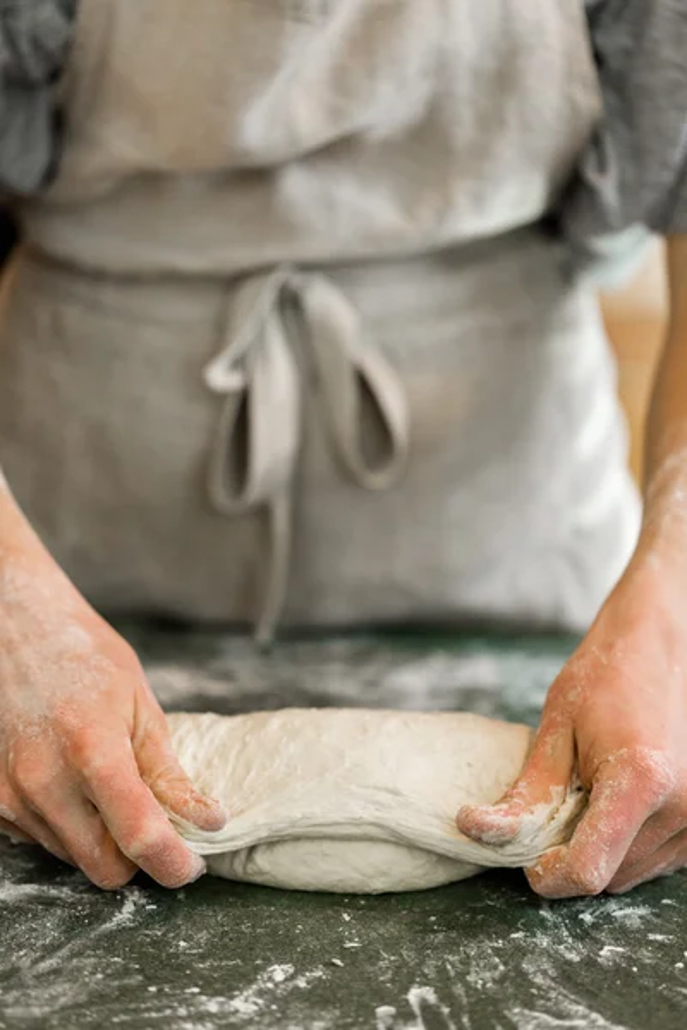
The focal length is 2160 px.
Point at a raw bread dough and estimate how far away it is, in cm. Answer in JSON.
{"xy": [358, 795], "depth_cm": 95.7}
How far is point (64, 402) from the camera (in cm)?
120.1
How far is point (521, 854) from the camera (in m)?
0.93
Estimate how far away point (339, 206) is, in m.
1.12
